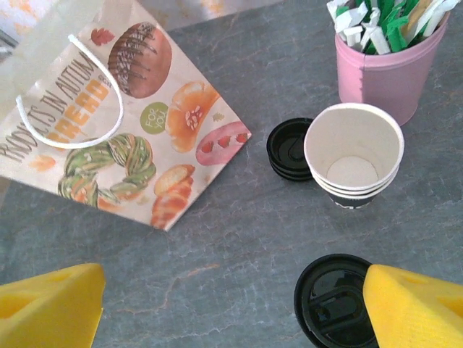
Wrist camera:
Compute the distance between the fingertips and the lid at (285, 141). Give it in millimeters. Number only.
340
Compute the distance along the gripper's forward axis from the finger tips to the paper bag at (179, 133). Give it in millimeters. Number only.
292
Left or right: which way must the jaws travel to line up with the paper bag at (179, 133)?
left
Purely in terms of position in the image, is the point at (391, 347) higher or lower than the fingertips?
lower
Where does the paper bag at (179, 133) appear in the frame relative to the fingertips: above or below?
above
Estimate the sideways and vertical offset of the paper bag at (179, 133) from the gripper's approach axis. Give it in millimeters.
74 left and 47 down
